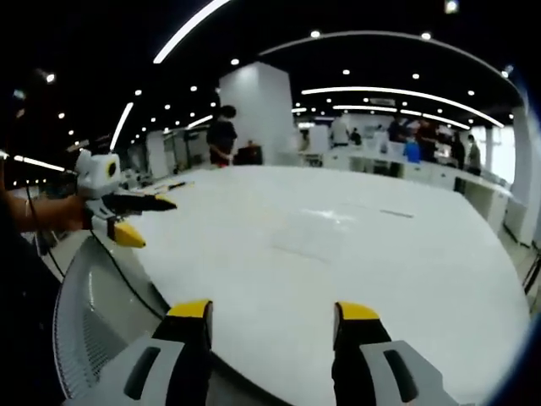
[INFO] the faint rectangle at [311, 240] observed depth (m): 0.41
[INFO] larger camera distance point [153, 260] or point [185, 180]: point [185, 180]
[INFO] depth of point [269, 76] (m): 2.49
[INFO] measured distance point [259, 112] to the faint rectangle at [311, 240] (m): 2.85
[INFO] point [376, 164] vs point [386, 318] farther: point [376, 164]
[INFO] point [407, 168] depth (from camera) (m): 1.84
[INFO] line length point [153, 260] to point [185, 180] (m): 1.10
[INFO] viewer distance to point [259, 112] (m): 2.60
